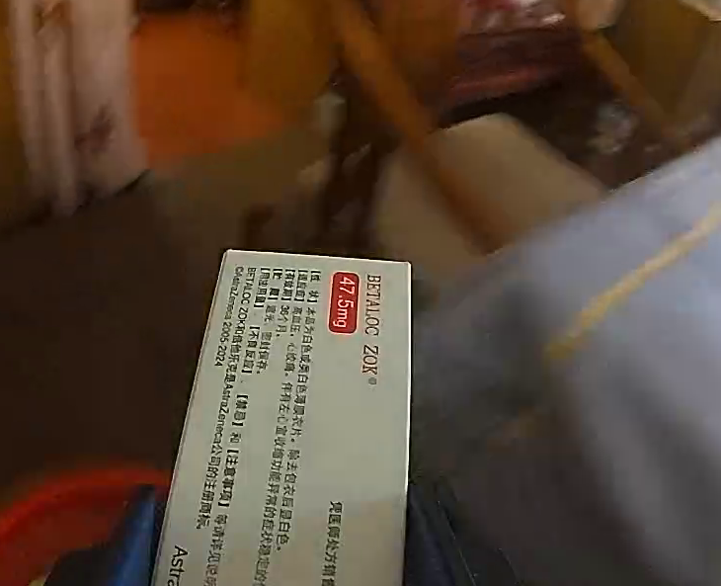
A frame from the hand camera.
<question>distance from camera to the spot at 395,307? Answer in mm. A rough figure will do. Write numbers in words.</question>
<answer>one hundred thirty-six millimetres</answer>
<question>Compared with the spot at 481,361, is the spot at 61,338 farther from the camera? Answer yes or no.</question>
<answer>yes</answer>
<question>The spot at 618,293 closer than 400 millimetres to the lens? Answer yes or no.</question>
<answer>yes</answer>
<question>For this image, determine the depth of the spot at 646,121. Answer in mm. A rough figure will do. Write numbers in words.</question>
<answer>eight hundred fifteen millimetres</answer>
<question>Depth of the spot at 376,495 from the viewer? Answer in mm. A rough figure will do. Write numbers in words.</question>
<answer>one hundred nine millimetres</answer>
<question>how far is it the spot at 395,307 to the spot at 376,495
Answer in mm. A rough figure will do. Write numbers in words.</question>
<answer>forty-four millimetres</answer>
